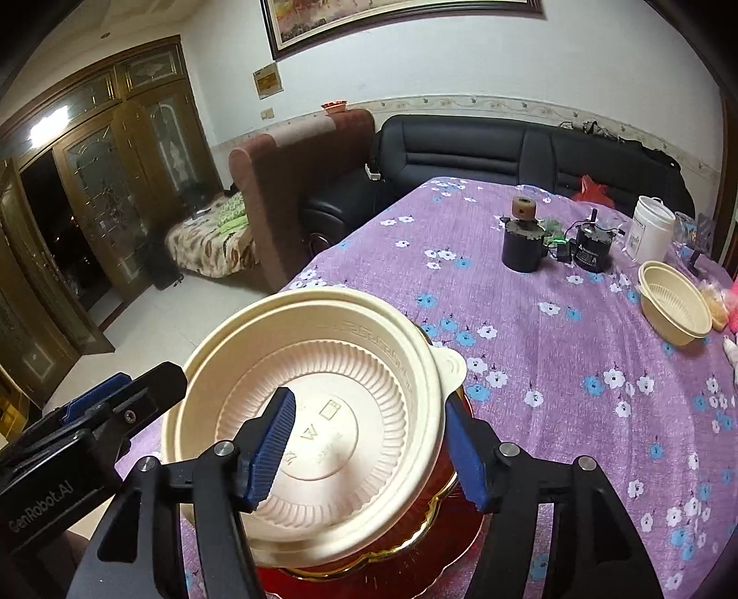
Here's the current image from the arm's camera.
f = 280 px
The camera sees the surface at (523,424) at a depth of 20.1 centimetres.
Of the surface at (495,167) and the surface at (225,166), the lower depth value goes to the surface at (495,167).
Relative to the camera, the surface at (149,173) sits at a depth of 197.4 centimetres.
From the viewpoint of this photo, the surface at (463,89) is 114.8 centimetres away.
Of the two, the surface at (211,426) and the surface at (244,166), the one nearest the camera is the surface at (211,426).
A straight line from the surface at (244,166) to the surface at (495,167) would be 119.0 centimetres long.
